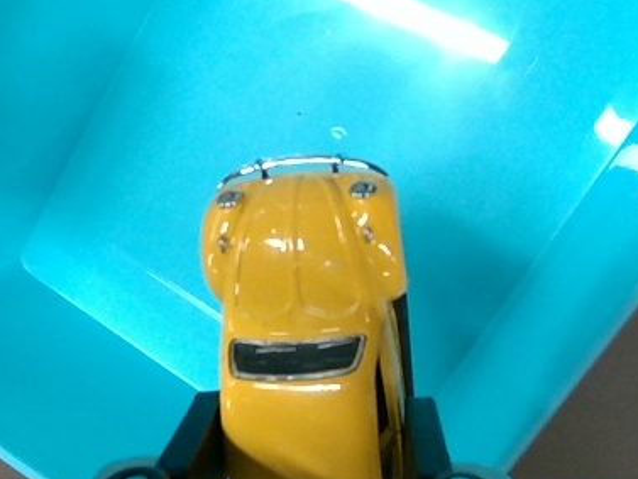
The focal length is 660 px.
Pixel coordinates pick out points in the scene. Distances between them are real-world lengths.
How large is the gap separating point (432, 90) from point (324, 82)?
0.167ft

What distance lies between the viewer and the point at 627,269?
21.7cm

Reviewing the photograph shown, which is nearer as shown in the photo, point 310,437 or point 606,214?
point 310,437

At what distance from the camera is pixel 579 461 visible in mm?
316

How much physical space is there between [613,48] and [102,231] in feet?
0.86

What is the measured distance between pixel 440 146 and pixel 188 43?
13.1 centimetres

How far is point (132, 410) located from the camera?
0.31 meters

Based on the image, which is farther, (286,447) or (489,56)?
(489,56)

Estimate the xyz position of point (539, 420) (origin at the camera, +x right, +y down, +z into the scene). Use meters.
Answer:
(0.074, 0.061, 0.218)

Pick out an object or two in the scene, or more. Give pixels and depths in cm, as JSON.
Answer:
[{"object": "yellow beetle car", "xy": [308, 369], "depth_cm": 13.9}]

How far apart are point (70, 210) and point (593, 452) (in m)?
0.29

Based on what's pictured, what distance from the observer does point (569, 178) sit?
29.2 centimetres

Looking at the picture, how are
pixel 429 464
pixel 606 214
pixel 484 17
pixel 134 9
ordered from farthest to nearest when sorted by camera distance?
pixel 134 9, pixel 484 17, pixel 606 214, pixel 429 464

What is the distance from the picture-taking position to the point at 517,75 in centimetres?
28.8

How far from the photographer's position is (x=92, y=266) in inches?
13.67

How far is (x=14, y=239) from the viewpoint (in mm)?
338

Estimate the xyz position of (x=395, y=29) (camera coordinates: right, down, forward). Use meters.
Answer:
(0.035, -0.096, 0.295)

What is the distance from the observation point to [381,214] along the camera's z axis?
5.72 inches
